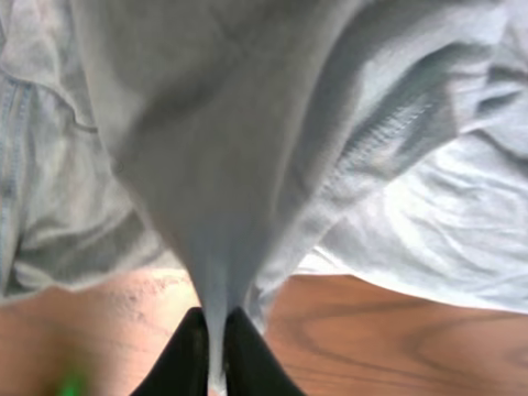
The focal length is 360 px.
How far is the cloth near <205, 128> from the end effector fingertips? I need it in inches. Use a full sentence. The cloth near <205, 128> sits 3.7 in from the gripper's fingertips.
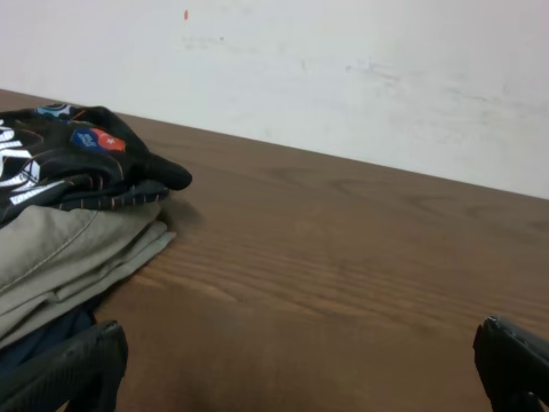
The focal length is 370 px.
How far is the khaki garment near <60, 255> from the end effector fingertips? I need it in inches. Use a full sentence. The khaki garment near <60, 255> sits 8.3 in from the gripper's fingertips.
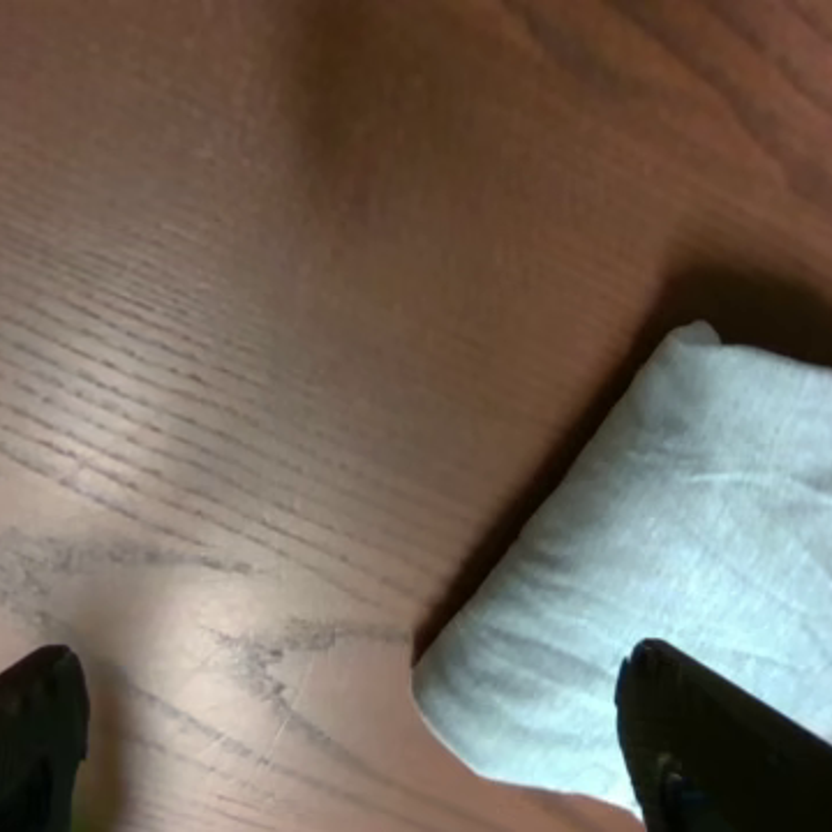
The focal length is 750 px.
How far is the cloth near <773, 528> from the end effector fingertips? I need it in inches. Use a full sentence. The cloth near <773, 528> sits 6.8 in from the gripper's fingertips.
